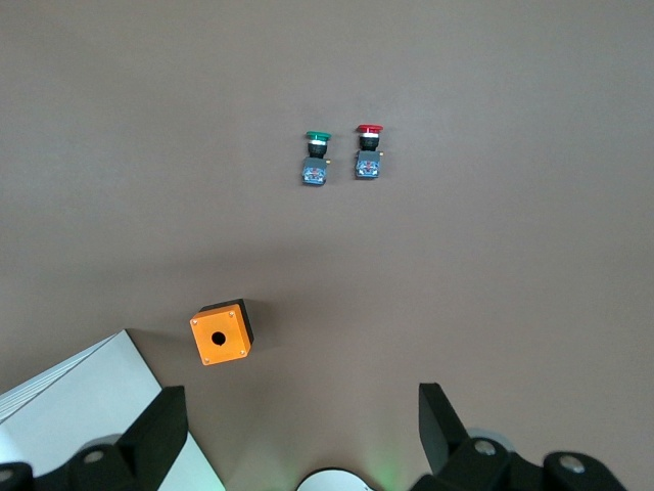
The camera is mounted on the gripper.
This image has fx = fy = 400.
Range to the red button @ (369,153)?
Around 59.5 centimetres
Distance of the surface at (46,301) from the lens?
Around 66.5 centimetres
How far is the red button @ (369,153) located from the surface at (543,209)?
Around 29.9 centimetres
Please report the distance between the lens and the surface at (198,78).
Around 60.1 centimetres
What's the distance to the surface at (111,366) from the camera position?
Around 59.6 centimetres
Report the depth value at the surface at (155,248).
Around 65.0 centimetres
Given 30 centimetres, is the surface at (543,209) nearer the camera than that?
No
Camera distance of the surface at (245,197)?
Around 63.5 centimetres
